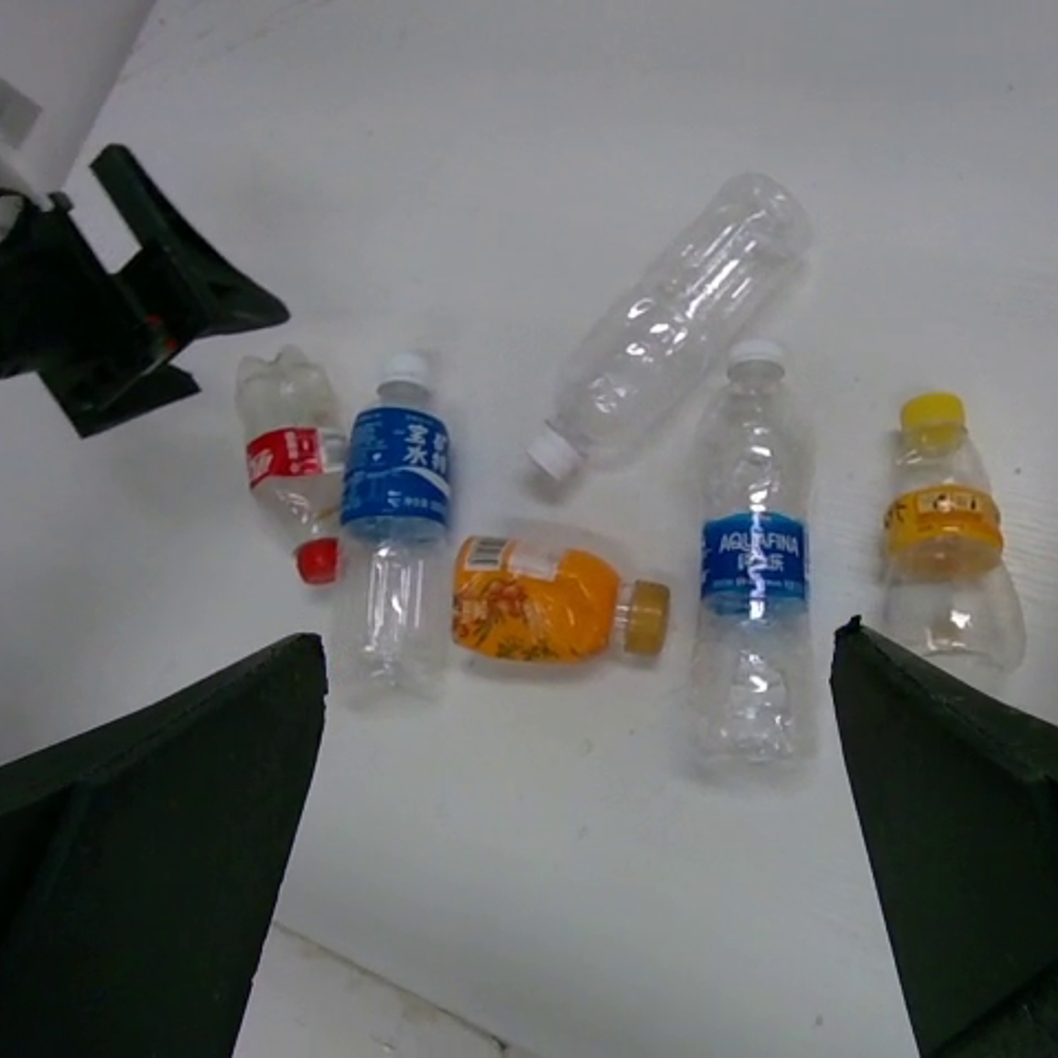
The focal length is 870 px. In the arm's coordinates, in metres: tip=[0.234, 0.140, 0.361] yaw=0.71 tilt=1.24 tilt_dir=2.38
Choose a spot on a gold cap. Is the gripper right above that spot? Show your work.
Gold cap: pixel (644, 633)
Where the gripper would land: (784, 783)
Offset right in the image ≈ -0.064 m
Offset up in the image ≈ 0.076 m
Image right, in the arm's axes = (cos(yaw), sin(yaw)) = (cos(0.71), sin(0.71)) = (0.758, 0.652)
Image up, in the arm's axes = (-sin(yaw), cos(yaw)) = (-0.652, 0.758)
Move = offset right × image right + offset up × image up = -0.064 × (0.758, 0.652) + 0.076 × (-0.652, 0.758) = (-0.098, 0.016) m
Target = tip + move = (0.234, 0.140) + (-0.098, 0.016) = (0.136, 0.156) m
Distance to move = √((-0.098)² + 0.016²) = 0.099 m
Lined up (within 0.02 m)? 0.099 ≥ 0.02, so no
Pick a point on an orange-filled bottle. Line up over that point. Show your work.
Orange-filled bottle: pixel (538, 605)
Where the gripper would land: (784, 783)
Offset right in the image ≈ -0.115 m
Offset up in the image ≈ 0.090 m
Image right, in the arm's axes = (cos(yaw), sin(yaw)) = (cos(0.71), sin(0.71)) = (0.758, 0.652)
Image up, in the arm's axes = (-sin(yaw), cos(yaw)) = (-0.652, 0.758)
Move = offset right × image right + offset up × image up = -0.115 × (0.758, 0.652) + 0.090 × (-0.652, 0.758) = (-0.146, -0.007) m
Target = tip + move = (0.234, 0.140) + (-0.146, -0.007) = (0.088, 0.133) m
Distance to move = √((-0.146)² + (-0.007)²) = 0.146 m
Lined up before moving (within 0.02 m)? 0.146 ≥ 0.02, so no
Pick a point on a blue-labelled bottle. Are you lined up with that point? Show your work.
Blue-labelled bottle: pixel (752, 655)
Where the gripper would land: (784, 783)
Offset right in the image ≈ -0.010 m
Offset up in the image ≈ 0.062 m
Image right, in the arm's axes = (cos(yaw), sin(yaw)) = (cos(0.71), sin(0.71)) = (0.758, 0.652)
Image up, in the arm's axes = (-sin(yaw), cos(yaw)) = (-0.652, 0.758)
Move = offset right × image right + offset up × image up = -0.010 × (0.758, 0.652) + 0.062 × (-0.652, 0.758) = (-0.048, 0.040) m
Target = tip + move = (0.234, 0.140) + (-0.048, 0.040) = (0.186, 0.180) m
Distance to move = √((-0.048)² + 0.040²) = 0.062 m
Lined up (within 0.02 m)? 0.062 ≥ 0.02, so no
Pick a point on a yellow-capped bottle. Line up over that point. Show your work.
Yellow-capped bottle: pixel (948, 600)
Where the gripper would land: (784, 783)
Offset right in the image ≈ 0.089 m
Offset up in the image ≈ 0.079 m
Image right, in the arm's axes = (cos(yaw), sin(yaw)) = (cos(0.71), sin(0.71)) = (0.758, 0.652)
Image up, in the arm's axes = (-sin(yaw), cos(yaw)) = (-0.652, 0.758)
Move = offset right × image right + offset up × image up = 0.089 × (0.758, 0.652) + 0.079 × (-0.652, 0.758) = (0.016, 0.118) m
Target = tip + move = (0.234, 0.140) + (0.016, 0.118) = (0.250, 0.258) m
Distance to move = √(0.016² + 0.118²) = 0.119 m
Lined up before moving (within 0.02 m)? 0.119 ≥ 0.02, so no
